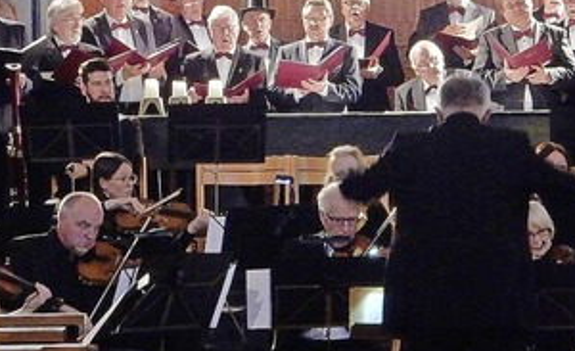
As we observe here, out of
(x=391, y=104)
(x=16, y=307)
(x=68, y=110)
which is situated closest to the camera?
(x=16, y=307)

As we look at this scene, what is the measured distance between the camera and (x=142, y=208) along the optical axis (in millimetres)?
13888

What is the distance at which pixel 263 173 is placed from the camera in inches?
655

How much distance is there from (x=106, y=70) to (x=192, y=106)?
32.4 inches

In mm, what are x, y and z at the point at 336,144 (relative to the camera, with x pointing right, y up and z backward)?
(241, 151, -16700)

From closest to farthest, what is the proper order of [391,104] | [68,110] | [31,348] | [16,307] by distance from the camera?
[31,348]
[16,307]
[68,110]
[391,104]

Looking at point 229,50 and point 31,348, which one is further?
point 229,50

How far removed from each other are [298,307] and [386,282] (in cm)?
142

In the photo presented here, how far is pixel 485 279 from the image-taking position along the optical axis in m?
10.5

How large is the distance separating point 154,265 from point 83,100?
427cm

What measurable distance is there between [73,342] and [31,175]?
5629 millimetres

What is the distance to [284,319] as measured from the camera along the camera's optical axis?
12083 mm

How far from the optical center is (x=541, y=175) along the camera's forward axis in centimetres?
1043

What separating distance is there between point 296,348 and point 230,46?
16.8 feet

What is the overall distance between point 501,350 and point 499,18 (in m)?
9.64

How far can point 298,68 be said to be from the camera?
17.0 meters

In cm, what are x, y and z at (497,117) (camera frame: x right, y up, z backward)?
(102, 28, -1637)

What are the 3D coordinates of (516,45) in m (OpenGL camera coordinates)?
(1.18, 0.67, -17.48)

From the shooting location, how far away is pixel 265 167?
16.6 meters

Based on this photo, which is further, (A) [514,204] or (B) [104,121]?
(B) [104,121]

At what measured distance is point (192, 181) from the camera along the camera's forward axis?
17066mm

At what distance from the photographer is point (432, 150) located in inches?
415
